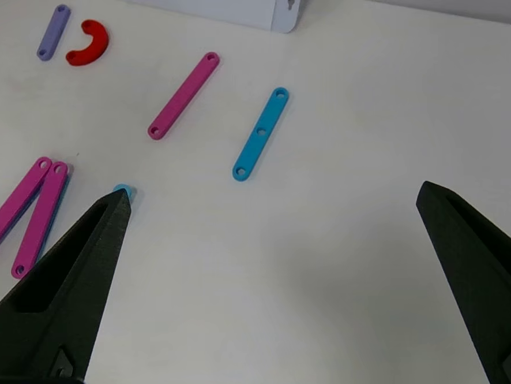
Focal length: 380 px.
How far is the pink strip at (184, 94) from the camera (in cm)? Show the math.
Physical size ≈ 12.8 cm
Edges: (151, 137), (216, 53)
Size in the image = √((216 − 151)² + (137 − 53)²) = 106 px
Distance from the camera = focal length × physical size / size in the image = 380 × 12.8 / 106 = 45.9 cm
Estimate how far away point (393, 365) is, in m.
0.316
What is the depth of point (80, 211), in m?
0.399
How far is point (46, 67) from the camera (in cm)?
47.3
